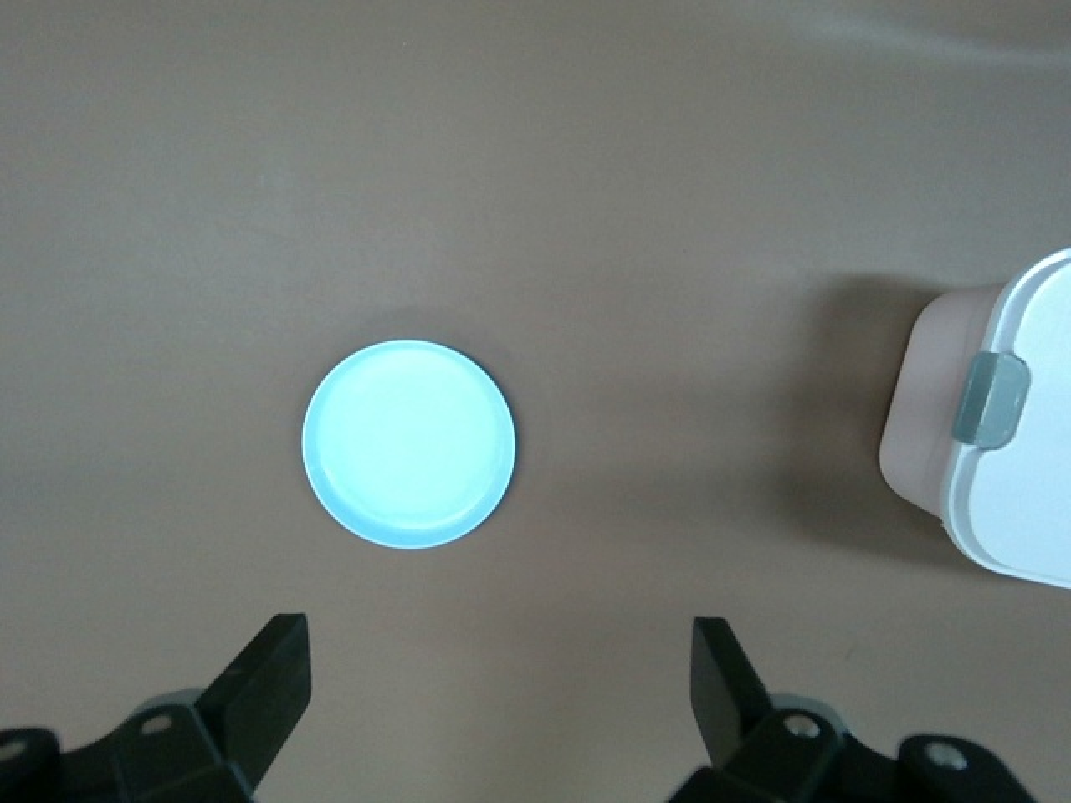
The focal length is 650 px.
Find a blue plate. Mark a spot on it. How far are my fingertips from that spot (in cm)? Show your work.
Where the fingertips would meet: pixel (500, 653), depth ≈ 16.4 cm
Blue plate: pixel (409, 442), depth ≈ 58.2 cm
Forward = object depth - fingertip depth = 58.2 - 16.4 = 41.8 cm
Right of the fingertips ≈ -10.8 cm
Down from the fingertips ≈ -3.2 cm
Distance = √(forward² + right² + down²) = √(41.8² + (-10.8)² + (-3.2)²) = 43.3 cm
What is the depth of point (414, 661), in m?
0.614
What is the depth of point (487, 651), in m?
0.616
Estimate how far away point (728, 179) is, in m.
0.566
